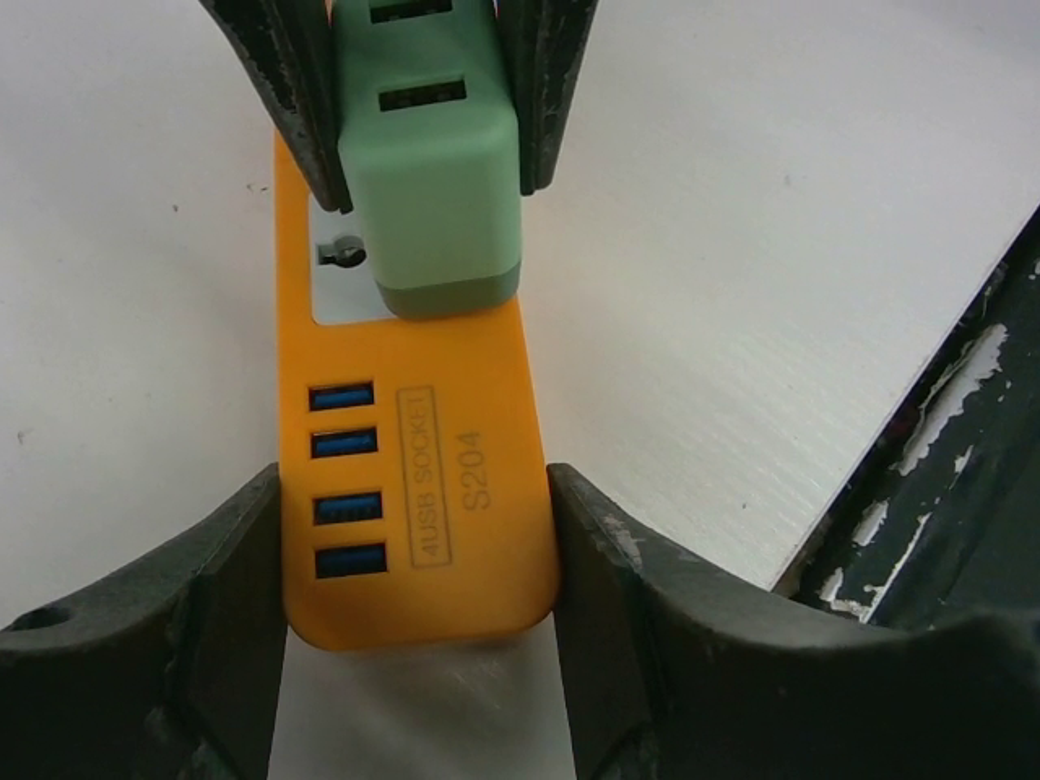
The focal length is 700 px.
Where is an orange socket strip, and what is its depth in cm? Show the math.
Pixel: (420, 535)
Edges: (281, 396), (531, 389)
Apparent size = sqrt((531 - 281)**2 + (396 - 389)**2) = 250 px
True size ~ 4.7 cm
Distance from the camera = focal length * true size / apparent size = 700 * 4.7 / 250 = 13.2 cm
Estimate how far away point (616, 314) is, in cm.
17.1
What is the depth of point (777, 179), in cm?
18.3
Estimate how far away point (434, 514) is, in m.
0.12
